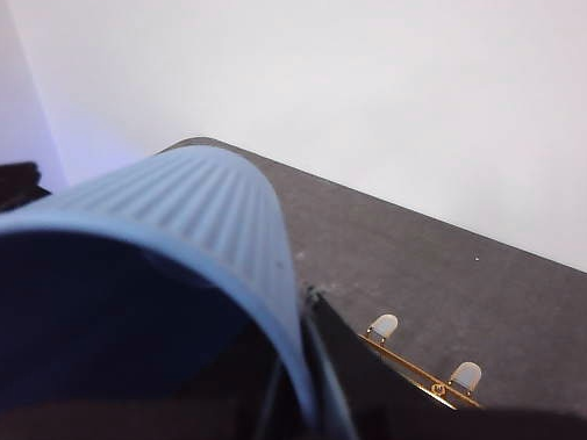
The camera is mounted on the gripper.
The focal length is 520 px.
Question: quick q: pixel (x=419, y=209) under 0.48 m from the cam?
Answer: Nope.

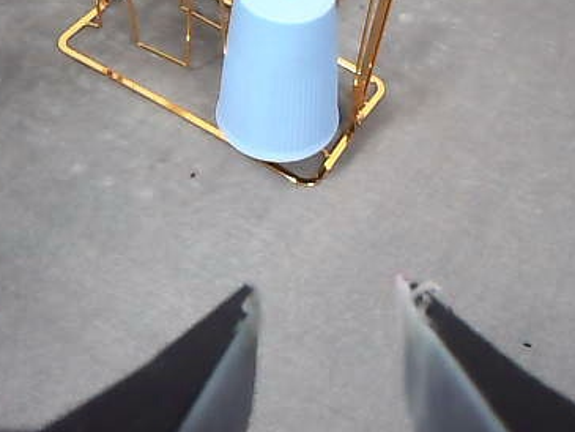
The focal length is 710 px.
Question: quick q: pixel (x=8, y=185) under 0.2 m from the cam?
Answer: Nope.

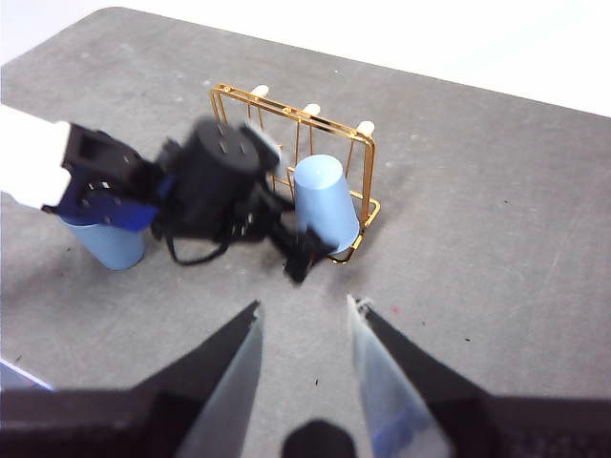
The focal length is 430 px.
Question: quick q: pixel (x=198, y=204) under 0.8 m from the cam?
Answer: Yep.

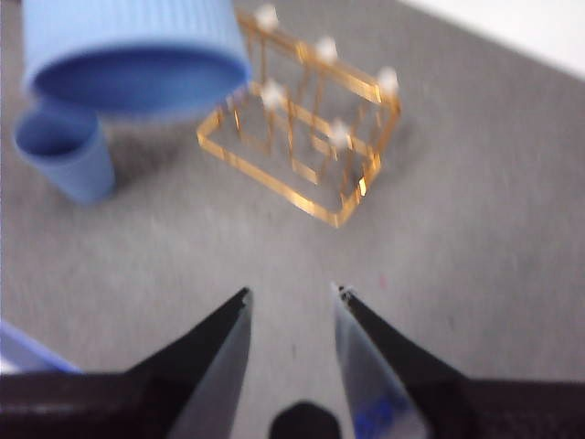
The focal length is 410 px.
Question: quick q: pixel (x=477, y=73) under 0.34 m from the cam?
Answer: Nope.

